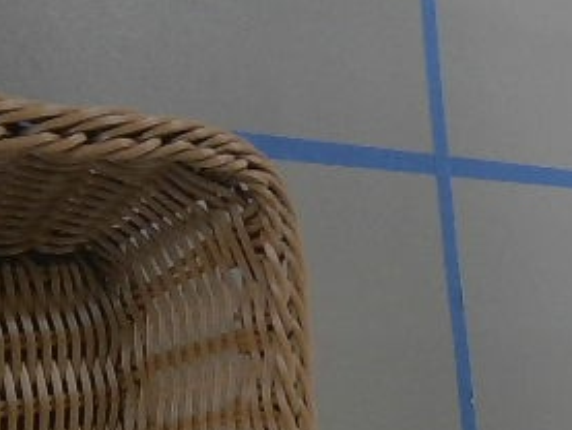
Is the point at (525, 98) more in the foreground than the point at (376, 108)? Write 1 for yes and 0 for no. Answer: 0
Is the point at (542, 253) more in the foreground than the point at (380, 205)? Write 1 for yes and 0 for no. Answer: 0
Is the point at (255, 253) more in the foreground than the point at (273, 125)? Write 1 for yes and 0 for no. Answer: 1
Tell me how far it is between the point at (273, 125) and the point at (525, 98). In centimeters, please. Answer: That's roughly 18.0 cm.
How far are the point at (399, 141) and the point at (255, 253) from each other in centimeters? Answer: About 16.8 cm.
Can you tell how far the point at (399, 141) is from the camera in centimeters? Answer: Somewhere near 45.5 cm.
